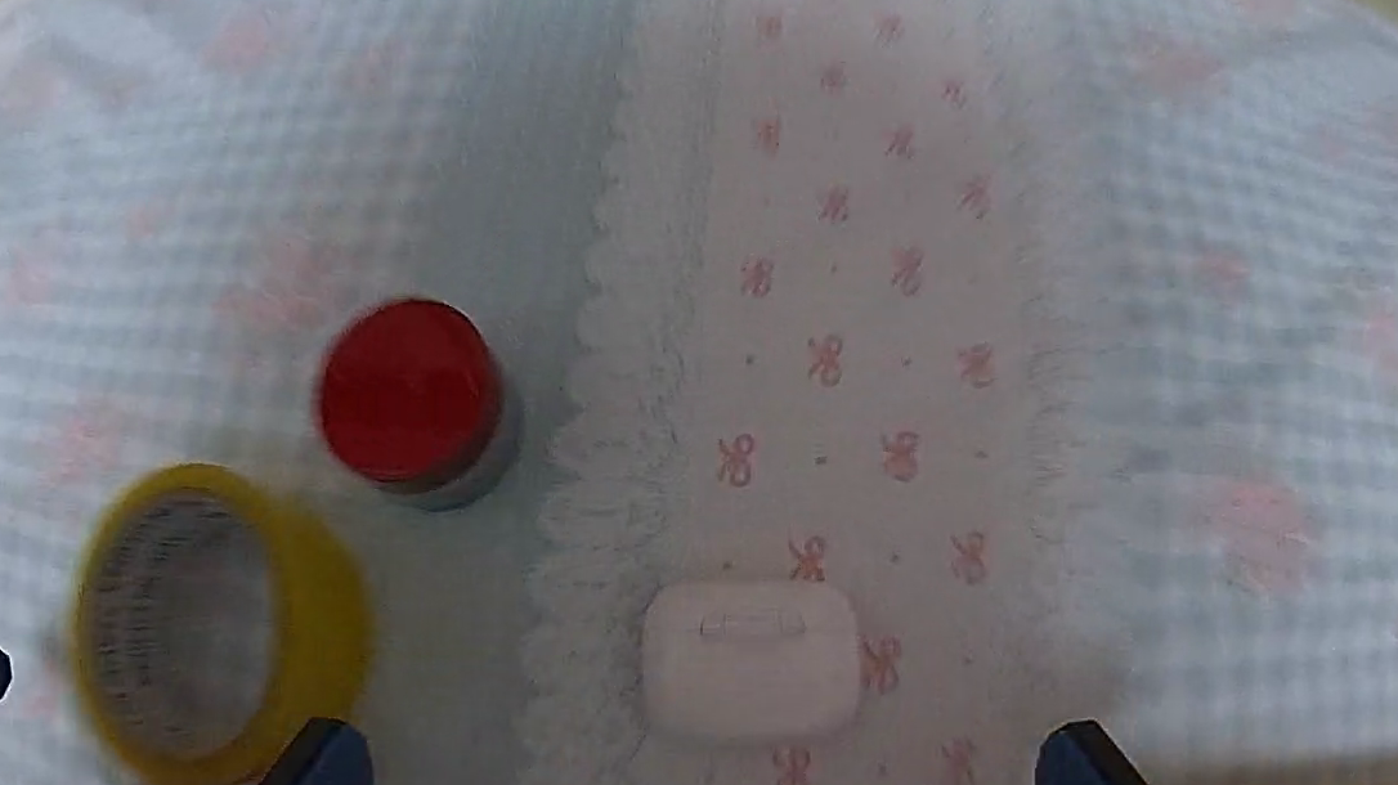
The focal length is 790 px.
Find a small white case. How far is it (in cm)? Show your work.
Location: (748, 662)
Endpoints: (641, 664), (864, 664)
Size in pixels = 864 - 641 = 223 px
True size ~ 5.9 cm
Depth = focal length * true size / size in pixels = 790 * 5.9 / 223 = 20.9 cm
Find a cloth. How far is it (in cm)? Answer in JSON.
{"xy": [1276, 269], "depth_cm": 23.4}
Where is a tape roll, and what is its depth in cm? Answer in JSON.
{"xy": [220, 623], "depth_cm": 21.6}
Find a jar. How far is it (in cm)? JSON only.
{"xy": [413, 404], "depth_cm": 19.7}
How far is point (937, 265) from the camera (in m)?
0.237
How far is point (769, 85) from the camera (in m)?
0.256
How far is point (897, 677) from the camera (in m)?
0.209
